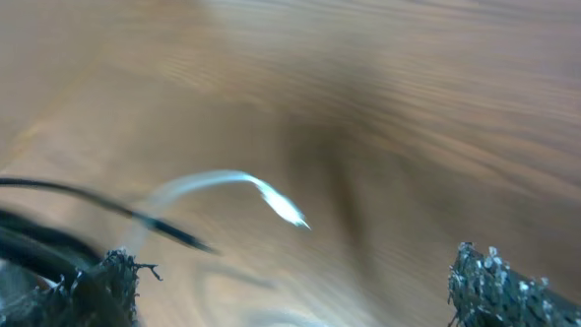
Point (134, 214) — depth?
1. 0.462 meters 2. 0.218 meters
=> 1
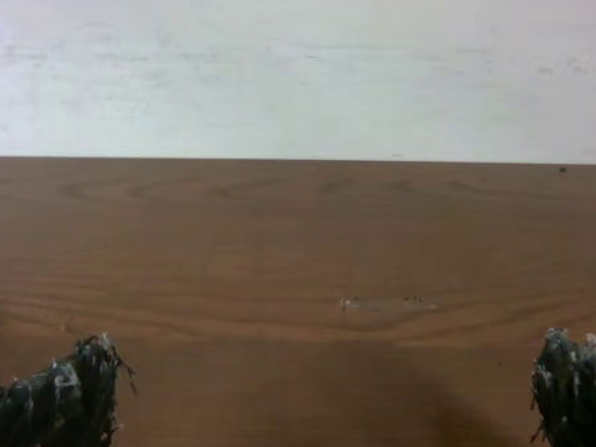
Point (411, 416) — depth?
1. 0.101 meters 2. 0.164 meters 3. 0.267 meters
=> 3
